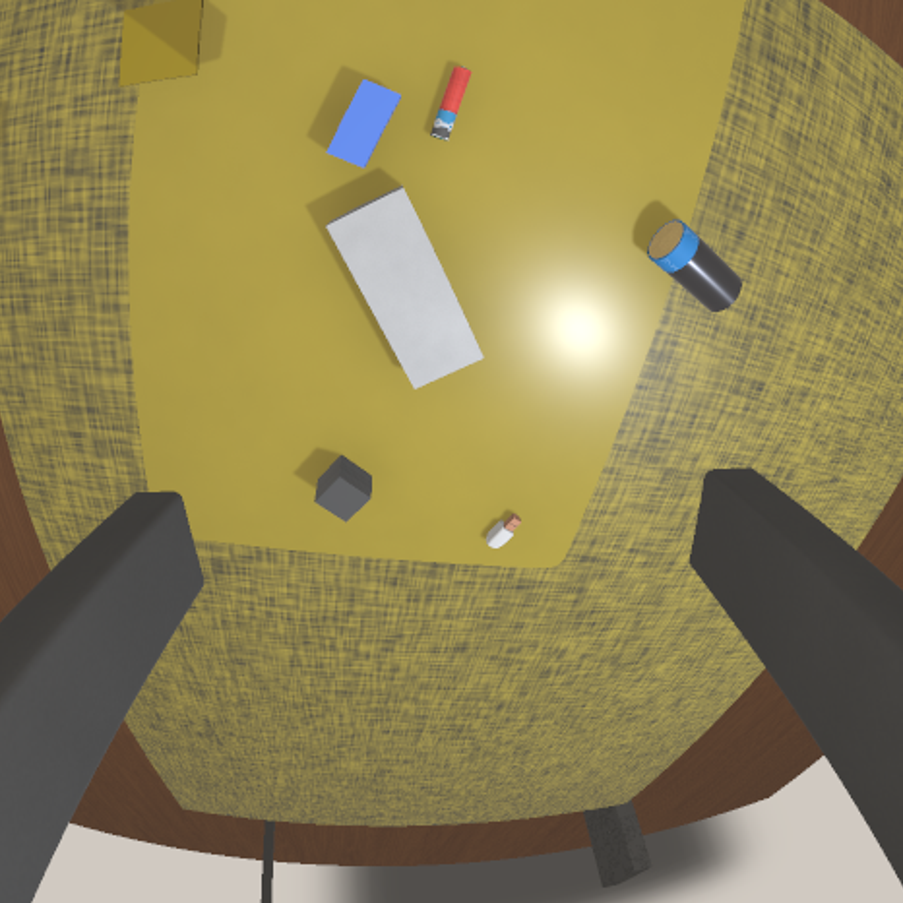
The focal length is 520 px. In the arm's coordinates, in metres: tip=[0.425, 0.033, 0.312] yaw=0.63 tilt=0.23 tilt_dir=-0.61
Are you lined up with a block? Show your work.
Block: pixel (405, 287)
Where the gripper would land: (405, 271)
Gap right in the picture ≈ 0.001 m
Gap up in the picture ≈ -0.009 m
Picture right, in the arm's axes = (cos(yaw), sin(yaw)) = (cos(0.63), sin(0.63)) = (0.808, 0.589)
Picture up, in the arm's axes = (-sin(yaw), cos(yaw)) = (-0.589, 0.808)
Move = gap right * picture right + gap up * picture up = 0.001 * (0.808, 0.589) + (-0.009) * (-0.589, 0.808) = (0.006, -0.007) m
Goal = tip + move = (0.425, 0.033) + (0.006, -0.007) = (0.431, 0.026) m
Distance to move = sqrt(0.006^2 + (-0.007)^2) = 0.009 m
Lined up (within 0.02 m)? 0.009 < 0.02, so yes
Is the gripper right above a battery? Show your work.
Battery: pixel (450, 103)
Where the gripper would land: (405, 271)
Gap right in the picture ≈ 0.030 m
Gap up in the picture ≈ 0.096 m
Picture right, in the arm's axes = (cos(yaw), sin(yaw)) = (cos(0.63), sin(0.63)) = (0.808, 0.589)
Picture up, in the arm's axes = (-sin(yaw), cos(yaw)) = (-0.589, 0.808)
Move = gap right * picture right + gap up * picture up = 0.030 * (0.808, 0.589) + 0.096 * (-0.589, 0.808) = (-0.032, 0.095) m
Goal = tip + move = (0.425, 0.033) + (-0.032, 0.095) = (0.393, 0.128) m
Distance to move = sqrt((-0.032)^2 + 0.095^2) = 0.100 m
Lined up (within 0.02 m)? 0.100 >= 0.02, so no
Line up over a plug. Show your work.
Plug: pixel (502, 531)
Where the gripper would land: (405, 271)
Gap right in the picture ≈ 0.064 m
Gap up in the picture ≈ -0.209 m
Picture right, in the arm's axes = (cos(yaw), sin(yaw)) = (cos(0.63), sin(0.63)) = (0.808, 0.589)
Picture up, in the arm's axes = (-sin(yaw), cos(yaw)) = (-0.589, 0.808)
Move = gap right * picture right + gap up * picture up = 0.064 * (0.808, 0.589) + (-0.209) * (-0.589, 0.808) = (0.175, -0.131) m
Goal = tip + move = (0.425, 0.033) + (0.175, -0.131) = (0.600, -0.098) m
Distance to move = sqrt(0.175^2 + (-0.131)^2) = 0.219 m
Lined up before moving (within 0.02 m)? 0.219 >= 0.02, so no
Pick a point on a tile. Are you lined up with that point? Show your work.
Tile: pixel (161, 41)
Where the gripper would land: (405, 271)
Gap right in the picture ≈ -0.133 m
Gap up in the picture ≈ 0.159 m
Picture right, in the arm's axes = (cos(yaw), sin(yaw)) = (cos(0.63), sin(0.63)) = (0.808, 0.589)
Picture up, in the arm's axes = (-sin(yaw), cos(yaw)) = (-0.589, 0.808)
Move = gap right * picture right + gap up * picture up = -0.133 * (0.808, 0.589) + 0.159 * (-0.589, 0.808) = (-0.201, 0.050) m
Goal = tip + move = (0.425, 0.033) + (-0.201, 0.050) = (0.224, 0.083) m
Distance to move = sqrt((-0.201)^2 + 0.050^2) = 0.207 m
Lined up (within 0.02 m)? 0.207 >= 0.02, so no
